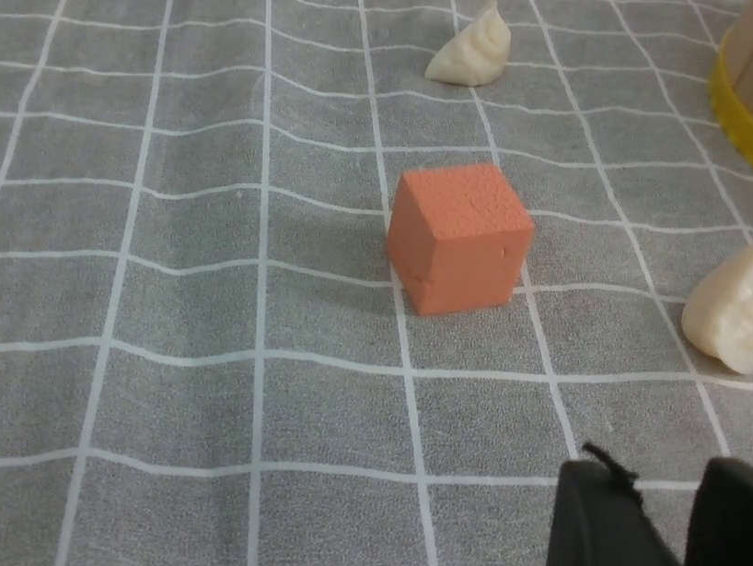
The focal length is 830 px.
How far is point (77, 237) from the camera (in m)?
0.287
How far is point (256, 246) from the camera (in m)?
0.293
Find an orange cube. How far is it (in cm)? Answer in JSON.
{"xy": [461, 225], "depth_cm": 26.7}
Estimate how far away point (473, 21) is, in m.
0.389
